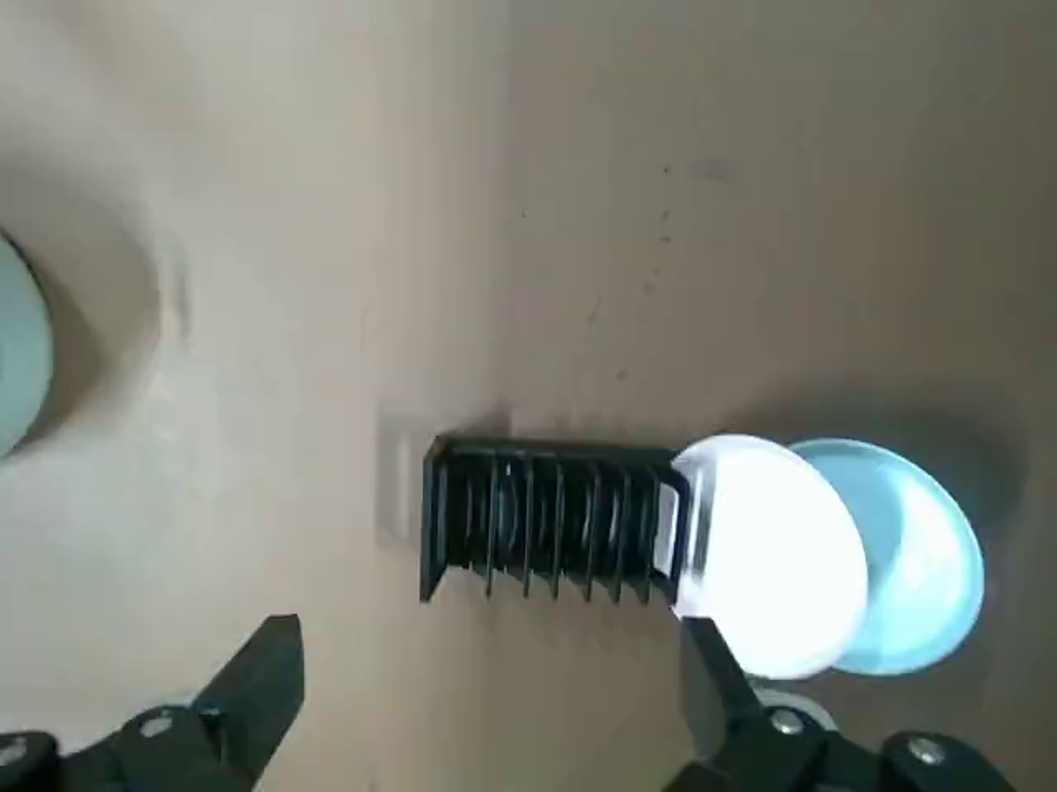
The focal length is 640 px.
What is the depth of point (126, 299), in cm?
53.8
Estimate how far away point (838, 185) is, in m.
0.52
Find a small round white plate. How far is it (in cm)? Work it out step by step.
Pixel: (777, 560)
Edge pixels: (770, 443), (770, 677)
Size in pixels = 677 − 443 = 234 px
Physical size ≈ 18.2 cm
Distance = focal length × physical size ÷ size in pixels = 640 × 18.2 ÷ 234 = 49.8 cm
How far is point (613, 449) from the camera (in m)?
0.55
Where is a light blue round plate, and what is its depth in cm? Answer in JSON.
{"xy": [23, 312], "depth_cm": 52.0}
